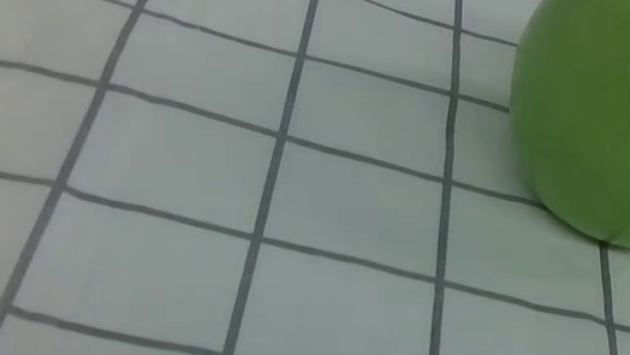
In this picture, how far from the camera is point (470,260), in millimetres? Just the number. 284
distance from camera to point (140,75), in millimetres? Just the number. 309
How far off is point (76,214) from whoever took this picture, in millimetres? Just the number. 265
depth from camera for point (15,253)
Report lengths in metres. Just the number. 0.253
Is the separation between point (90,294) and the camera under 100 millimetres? No
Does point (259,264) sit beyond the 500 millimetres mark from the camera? No
